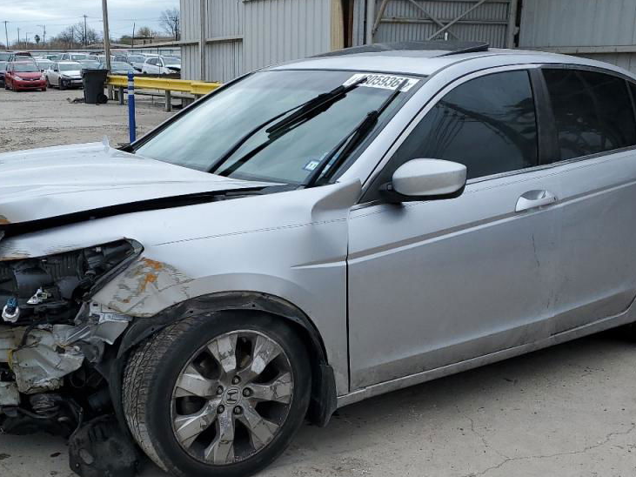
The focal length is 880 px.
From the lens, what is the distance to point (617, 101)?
4.84m

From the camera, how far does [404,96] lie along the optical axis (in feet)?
12.9

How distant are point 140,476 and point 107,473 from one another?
0.55ft

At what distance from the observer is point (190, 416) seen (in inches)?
127

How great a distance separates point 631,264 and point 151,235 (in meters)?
2.72

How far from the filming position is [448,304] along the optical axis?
385cm

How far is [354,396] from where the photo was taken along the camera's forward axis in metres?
3.66

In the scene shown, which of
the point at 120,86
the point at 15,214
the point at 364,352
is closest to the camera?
the point at 15,214

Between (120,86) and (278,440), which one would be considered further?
(120,86)

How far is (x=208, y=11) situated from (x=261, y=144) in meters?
23.4

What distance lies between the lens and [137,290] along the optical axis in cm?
311

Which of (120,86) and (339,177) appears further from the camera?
(120,86)

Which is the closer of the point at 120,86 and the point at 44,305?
the point at 44,305

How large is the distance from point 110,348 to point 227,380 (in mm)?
457

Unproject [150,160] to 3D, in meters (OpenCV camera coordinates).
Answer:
(-0.80, -0.37, 4.18)

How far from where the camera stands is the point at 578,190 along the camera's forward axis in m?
4.36

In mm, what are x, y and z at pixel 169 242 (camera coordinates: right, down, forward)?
(-540, 13, 3168)

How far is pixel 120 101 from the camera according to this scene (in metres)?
30.7

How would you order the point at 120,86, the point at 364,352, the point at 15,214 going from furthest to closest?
1. the point at 120,86
2. the point at 364,352
3. the point at 15,214

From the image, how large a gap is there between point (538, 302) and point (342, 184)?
1.27m

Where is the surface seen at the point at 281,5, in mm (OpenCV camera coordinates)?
(-875, -5382, 20890)

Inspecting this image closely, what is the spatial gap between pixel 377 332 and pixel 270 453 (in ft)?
2.17

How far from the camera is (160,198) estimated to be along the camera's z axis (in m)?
3.32
